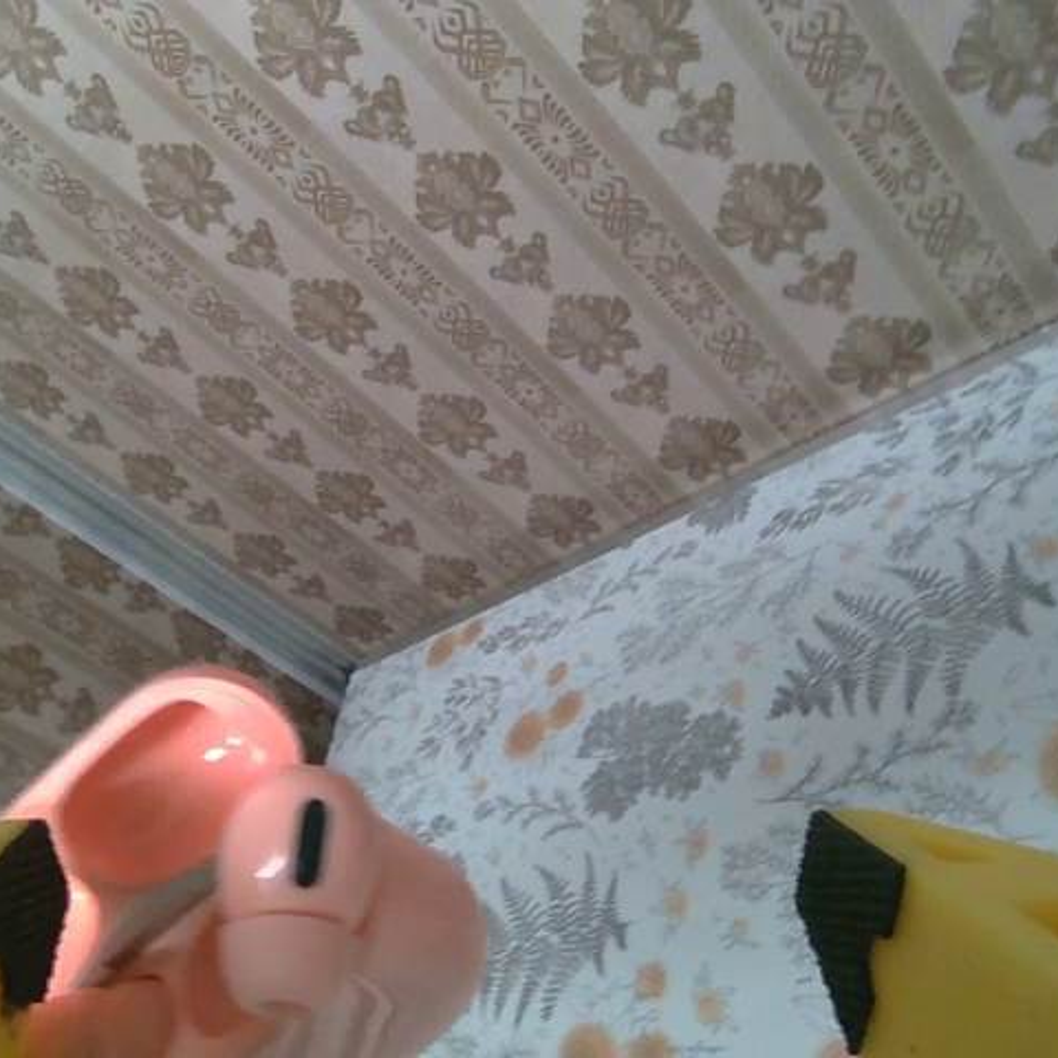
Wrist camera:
Question: How wide is the earbud at (300, 858), for grasping purposes, in meters?
Answer: The earbud at (300, 858): about 0.016 m.

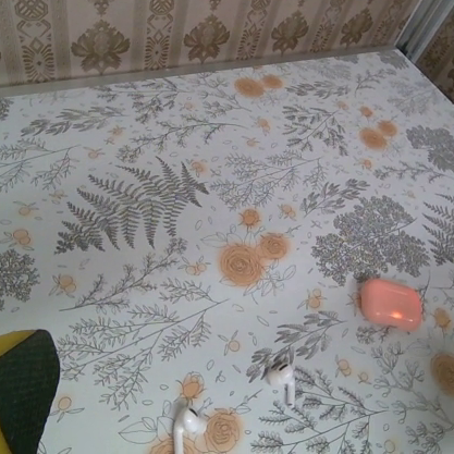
Question: How wide is the pink charging case at (388, 302), for grasping purposes, in meters?
Answer: The pink charging case at (388, 302): about 0.041 m.

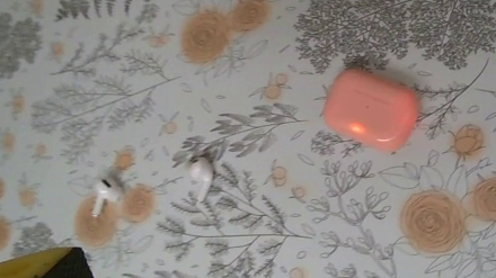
Question: How wide is the charging case at (370, 109), for grasping purposes, in meters?
Answer: The charging case at (370, 109): about 0.058 m.

